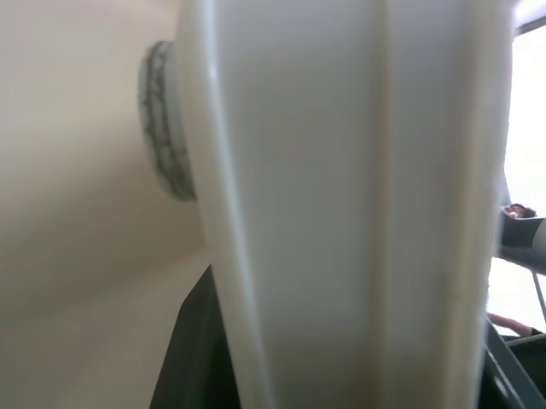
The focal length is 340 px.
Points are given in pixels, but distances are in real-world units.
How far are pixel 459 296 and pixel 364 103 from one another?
3.7 cm

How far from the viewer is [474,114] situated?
0.05 metres

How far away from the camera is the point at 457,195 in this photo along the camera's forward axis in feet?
0.18

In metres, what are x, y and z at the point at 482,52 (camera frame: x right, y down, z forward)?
(0.032, -0.023, 0.050)

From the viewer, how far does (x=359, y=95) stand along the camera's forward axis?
0.05 metres

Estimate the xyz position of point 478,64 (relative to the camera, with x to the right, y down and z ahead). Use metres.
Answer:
(0.031, -0.022, 0.050)

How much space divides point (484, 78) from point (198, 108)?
44mm

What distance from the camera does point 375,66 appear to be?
51 millimetres

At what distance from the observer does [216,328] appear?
62 mm

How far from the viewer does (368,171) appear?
2.15 inches

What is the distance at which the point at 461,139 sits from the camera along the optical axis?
0.05 meters

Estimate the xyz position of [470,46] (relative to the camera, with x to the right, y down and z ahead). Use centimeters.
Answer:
(3.0, -2.4, 5.0)

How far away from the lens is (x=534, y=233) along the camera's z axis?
0.39m

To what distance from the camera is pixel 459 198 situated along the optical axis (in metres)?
0.05
